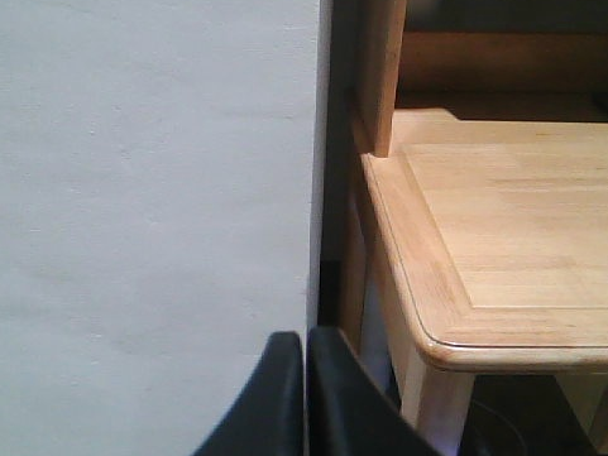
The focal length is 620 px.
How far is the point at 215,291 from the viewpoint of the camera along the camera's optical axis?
0.702m

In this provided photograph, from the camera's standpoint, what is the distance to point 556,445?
1.264m

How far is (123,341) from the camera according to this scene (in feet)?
2.410

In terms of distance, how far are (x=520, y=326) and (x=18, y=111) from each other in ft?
1.650

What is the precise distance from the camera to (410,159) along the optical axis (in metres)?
0.671

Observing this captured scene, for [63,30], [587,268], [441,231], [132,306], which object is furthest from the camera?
[132,306]

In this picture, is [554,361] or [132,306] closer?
[554,361]

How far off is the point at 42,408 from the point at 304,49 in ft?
1.760

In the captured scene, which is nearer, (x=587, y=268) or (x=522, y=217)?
(x=587, y=268)

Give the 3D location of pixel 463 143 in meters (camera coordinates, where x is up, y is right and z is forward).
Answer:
(0.096, 0.180, 0.710)

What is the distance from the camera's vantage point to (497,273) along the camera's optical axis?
19.30 inches

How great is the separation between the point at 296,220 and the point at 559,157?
11.51 inches

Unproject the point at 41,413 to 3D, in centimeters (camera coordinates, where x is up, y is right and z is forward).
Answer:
(-22.9, -32.4, 78.1)

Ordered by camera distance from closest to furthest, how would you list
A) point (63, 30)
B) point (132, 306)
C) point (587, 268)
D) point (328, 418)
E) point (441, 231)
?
point (328, 418)
point (587, 268)
point (441, 231)
point (63, 30)
point (132, 306)

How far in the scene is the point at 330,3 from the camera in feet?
1.959

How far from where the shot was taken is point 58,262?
2.373ft

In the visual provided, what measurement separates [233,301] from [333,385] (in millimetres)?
628

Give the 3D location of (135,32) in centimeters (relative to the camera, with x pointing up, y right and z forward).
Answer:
(18.4, -15.7, 58.6)

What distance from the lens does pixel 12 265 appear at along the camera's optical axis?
0.720 m

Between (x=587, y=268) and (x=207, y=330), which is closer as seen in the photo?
(x=587, y=268)

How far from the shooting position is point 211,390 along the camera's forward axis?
0.790m

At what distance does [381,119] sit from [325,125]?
65 millimetres

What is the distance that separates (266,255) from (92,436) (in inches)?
13.29
